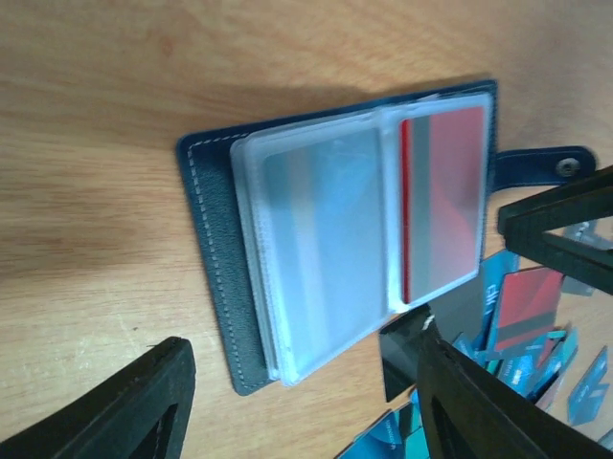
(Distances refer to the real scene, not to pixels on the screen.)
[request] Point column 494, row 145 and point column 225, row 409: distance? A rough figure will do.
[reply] 18 cm
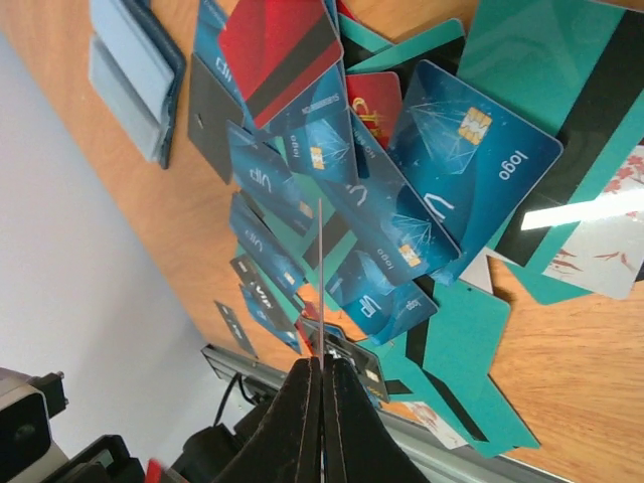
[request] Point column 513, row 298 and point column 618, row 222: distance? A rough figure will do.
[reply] 6 cm
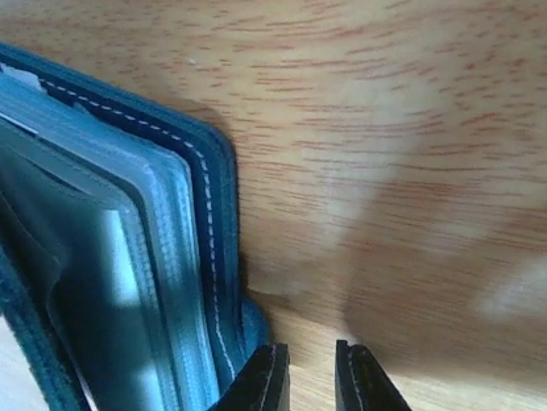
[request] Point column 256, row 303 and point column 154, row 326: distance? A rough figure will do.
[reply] 2 cm
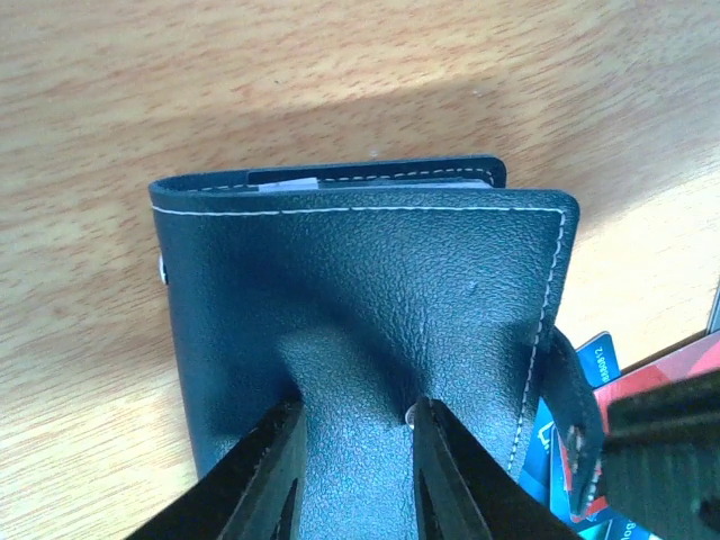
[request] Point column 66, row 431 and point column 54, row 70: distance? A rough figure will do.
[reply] 7 cm
